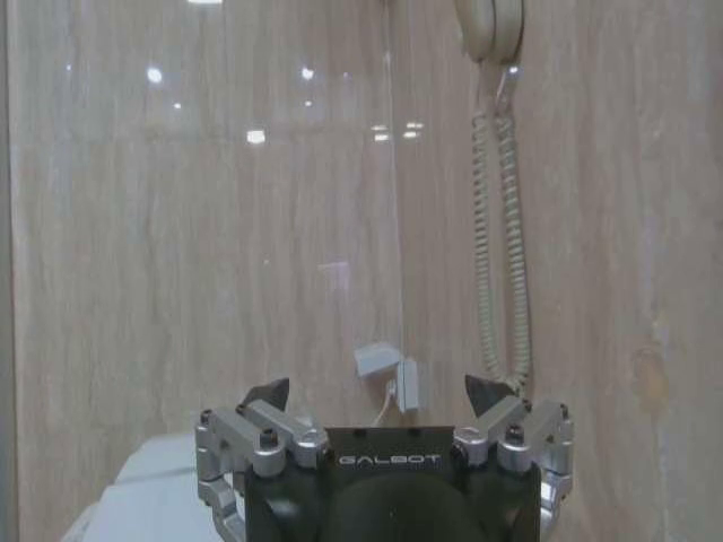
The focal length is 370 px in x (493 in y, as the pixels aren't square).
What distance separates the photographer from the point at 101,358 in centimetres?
78.5

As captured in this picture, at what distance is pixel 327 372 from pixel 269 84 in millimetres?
515

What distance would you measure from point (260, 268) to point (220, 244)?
96 mm

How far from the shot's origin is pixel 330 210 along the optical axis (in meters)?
0.852

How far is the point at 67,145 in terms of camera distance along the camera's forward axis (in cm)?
78.4

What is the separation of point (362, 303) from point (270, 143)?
1.134 ft

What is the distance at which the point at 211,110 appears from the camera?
0.824 meters

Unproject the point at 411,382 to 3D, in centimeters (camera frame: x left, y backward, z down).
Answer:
(-9.4, -77.9, 16.3)

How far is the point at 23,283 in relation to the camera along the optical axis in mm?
766

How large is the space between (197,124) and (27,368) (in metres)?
0.528

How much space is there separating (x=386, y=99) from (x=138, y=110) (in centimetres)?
56.1

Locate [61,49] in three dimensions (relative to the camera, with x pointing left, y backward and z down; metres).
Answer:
(0.669, -0.791, -0.378)

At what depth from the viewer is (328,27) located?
2.842ft

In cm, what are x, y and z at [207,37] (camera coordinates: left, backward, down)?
(36.6, -82.9, -41.4)

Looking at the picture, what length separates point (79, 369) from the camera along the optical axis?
2.554ft

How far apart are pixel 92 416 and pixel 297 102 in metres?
0.685

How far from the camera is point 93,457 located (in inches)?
30.59

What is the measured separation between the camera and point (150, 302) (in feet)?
2.623
